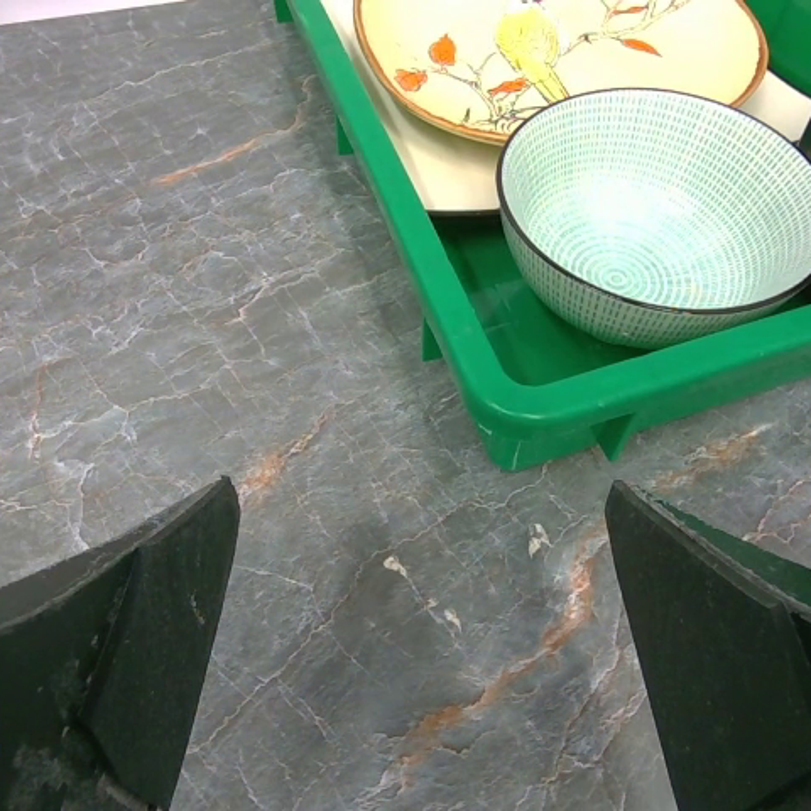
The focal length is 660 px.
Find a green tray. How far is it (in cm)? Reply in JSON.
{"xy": [548, 392], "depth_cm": 17.5}
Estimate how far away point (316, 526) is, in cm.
22.0
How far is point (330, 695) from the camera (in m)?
0.192
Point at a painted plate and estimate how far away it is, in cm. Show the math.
Location: (473, 66)
Edges: (374, 71), (764, 71)
Apparent span = 764 - 374 = 390 px
True span ≈ 17.9 cm
Distance from the camera = focal length × true span / apparent span = 660 × 17.9 / 390 = 30.3 cm
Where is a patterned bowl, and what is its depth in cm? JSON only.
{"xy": [664, 218], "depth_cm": 25.9}
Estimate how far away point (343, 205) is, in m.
0.303
